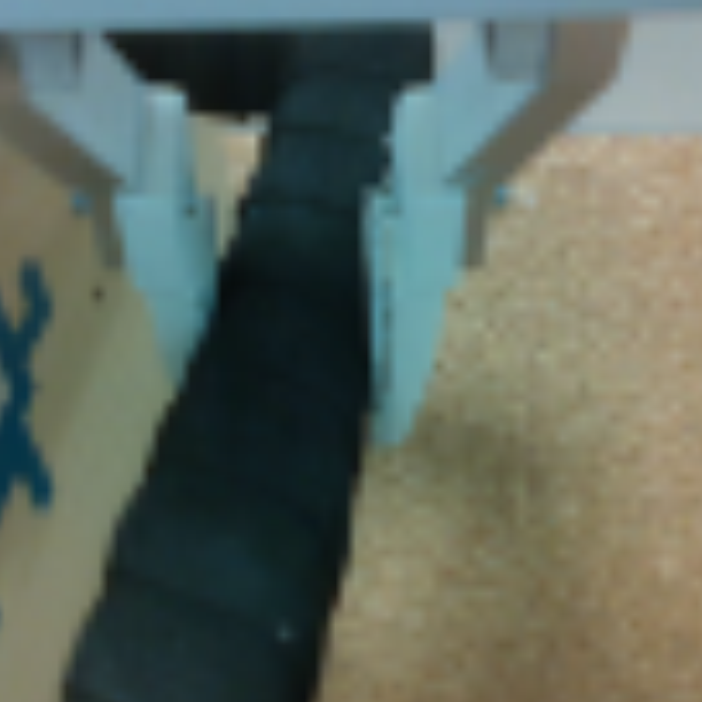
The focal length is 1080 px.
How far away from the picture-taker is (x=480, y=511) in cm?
33.4

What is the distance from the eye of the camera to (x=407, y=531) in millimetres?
329

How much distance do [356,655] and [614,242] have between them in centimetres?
19.2

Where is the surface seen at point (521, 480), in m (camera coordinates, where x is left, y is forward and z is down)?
(-0.053, 0.341, 0.041)

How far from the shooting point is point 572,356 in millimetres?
374

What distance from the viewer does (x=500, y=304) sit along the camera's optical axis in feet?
1.29

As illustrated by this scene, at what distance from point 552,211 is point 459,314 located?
2.61 inches

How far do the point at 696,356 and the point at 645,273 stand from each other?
43 millimetres

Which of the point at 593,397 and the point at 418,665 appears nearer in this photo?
the point at 418,665

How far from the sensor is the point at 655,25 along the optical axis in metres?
0.42

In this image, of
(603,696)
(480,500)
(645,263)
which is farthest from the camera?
(645,263)

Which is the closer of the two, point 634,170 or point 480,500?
point 480,500

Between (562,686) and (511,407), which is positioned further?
(511,407)

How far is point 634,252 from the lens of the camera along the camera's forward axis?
40.6cm

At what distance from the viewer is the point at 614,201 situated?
1.398ft

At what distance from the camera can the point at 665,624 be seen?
0.30 metres

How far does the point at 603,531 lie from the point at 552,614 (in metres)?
0.03

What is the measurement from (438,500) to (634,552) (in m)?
0.06

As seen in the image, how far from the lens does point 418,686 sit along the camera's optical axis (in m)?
0.29

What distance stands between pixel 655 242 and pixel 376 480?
0.15 m

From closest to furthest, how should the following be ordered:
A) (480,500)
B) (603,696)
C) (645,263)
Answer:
(603,696) → (480,500) → (645,263)

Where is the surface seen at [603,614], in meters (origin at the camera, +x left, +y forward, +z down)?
(-0.071, 0.308, 0.075)

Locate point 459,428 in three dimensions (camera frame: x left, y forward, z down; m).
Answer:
(-0.035, 0.356, 0.025)
